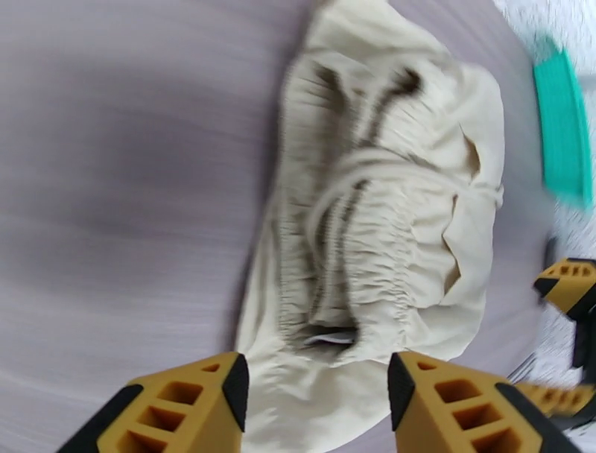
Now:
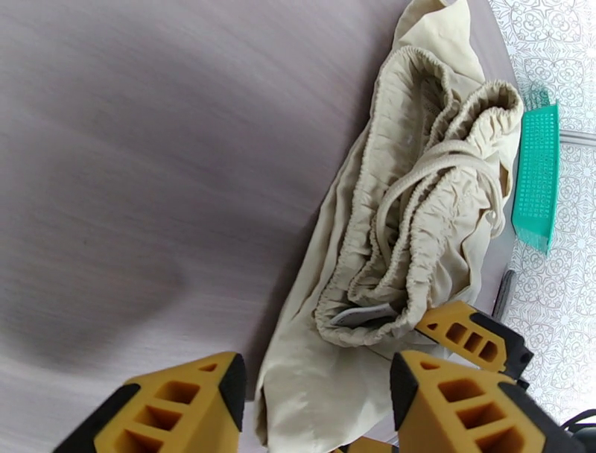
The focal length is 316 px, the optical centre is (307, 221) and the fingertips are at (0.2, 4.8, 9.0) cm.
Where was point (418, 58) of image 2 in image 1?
[318, 65]
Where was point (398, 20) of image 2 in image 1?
[307, 19]
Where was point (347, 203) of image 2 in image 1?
[275, 234]
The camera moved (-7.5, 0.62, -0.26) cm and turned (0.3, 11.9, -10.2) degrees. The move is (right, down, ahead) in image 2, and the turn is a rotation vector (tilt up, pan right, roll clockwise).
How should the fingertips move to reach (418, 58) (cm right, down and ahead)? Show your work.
Match in image 1: (318, 65)
Lens distortion: too large to triangulate
Depth by eye ~ 15.8 cm
Right of the camera ~ 6.5 cm
Down from the camera ~ -9.6 cm
From the fingertips = (right, down, depth) - fingertips = (6.5, -9.6, 15.8) - (0.2, 4.8, 9.0) = (6.3, -14.4, 6.8) cm
Would the fingertips close on that exact spot? no
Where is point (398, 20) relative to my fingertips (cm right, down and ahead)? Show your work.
Match in image 1: (307, 19)
Lens distortion: too large to triangulate
Depth by eye ~ 18.8 cm
Right of the camera ~ 6.7 cm
Down from the camera ~ -14.8 cm
From the fingertips = (right, down, depth) - fingertips = (6.7, -14.8, 18.8) - (0.2, 4.8, 9.0) = (6.5, -19.6, 9.8) cm
Would the fingertips close on that exact spot? no
